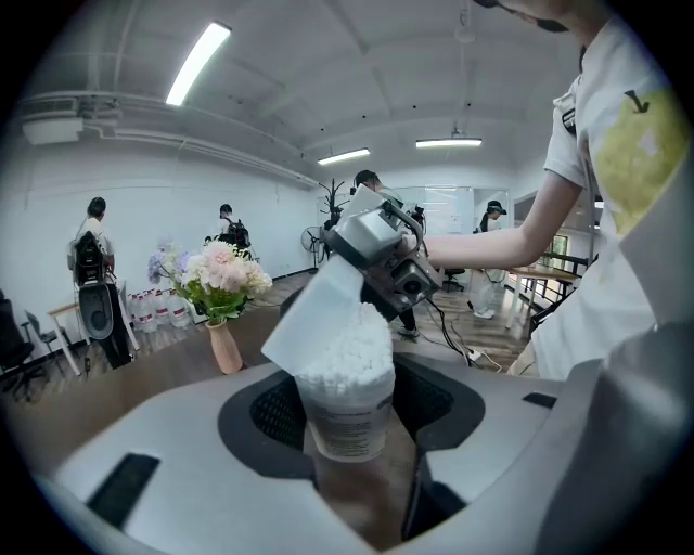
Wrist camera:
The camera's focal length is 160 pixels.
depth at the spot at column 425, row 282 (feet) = 0.5
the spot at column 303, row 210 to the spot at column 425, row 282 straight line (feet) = 16.4
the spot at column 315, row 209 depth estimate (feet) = 16.5
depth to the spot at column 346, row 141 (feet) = 11.1
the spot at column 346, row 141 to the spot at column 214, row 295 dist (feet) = 15.1
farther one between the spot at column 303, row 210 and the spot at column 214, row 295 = spot at column 303, row 210
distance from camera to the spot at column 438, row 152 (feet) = 10.2
